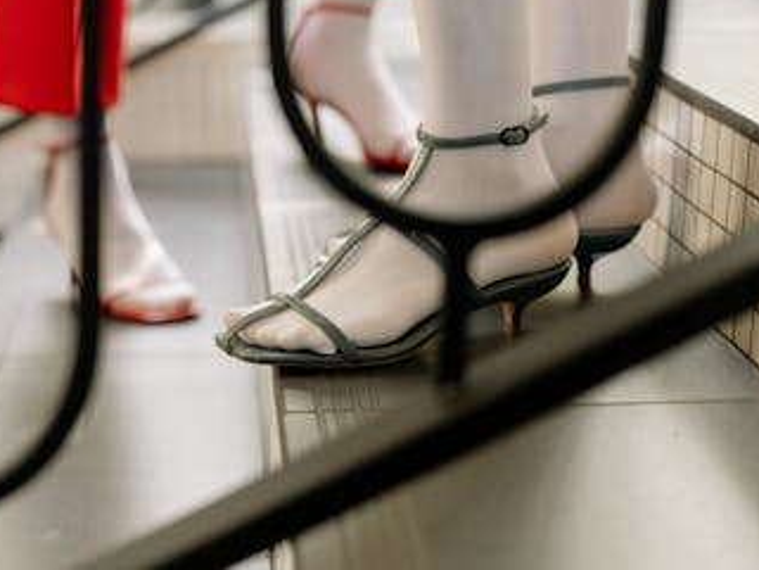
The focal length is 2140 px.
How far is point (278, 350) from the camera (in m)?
1.389
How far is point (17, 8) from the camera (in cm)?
166.3
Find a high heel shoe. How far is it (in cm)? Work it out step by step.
Location: (421, 328)
Endpoints: (236, 357), (544, 119)
Size in the image = √((544 - 236)² + (357 - 119)²) = 389 px
Actual size ≈ 25.0 cm
Distance = focal length · actual size / size in the image = 2140 · 25.0 / 389 = 137.5 cm
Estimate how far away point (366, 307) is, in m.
1.355
